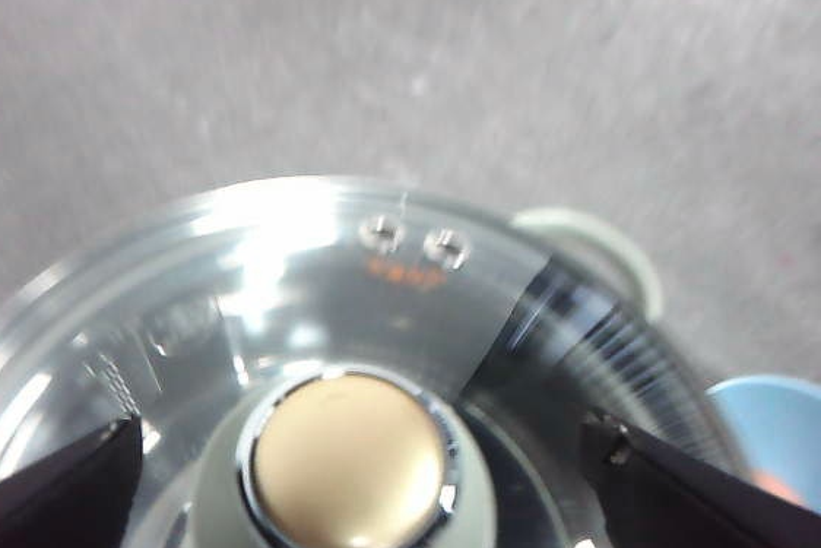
> Of the round knob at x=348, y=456 and the lid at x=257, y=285, is the round knob the one that isn't nearer the camera?
no
> If a radar at the camera scanned the scene, which of the round knob or the lid would give the shorter echo delay?
the round knob
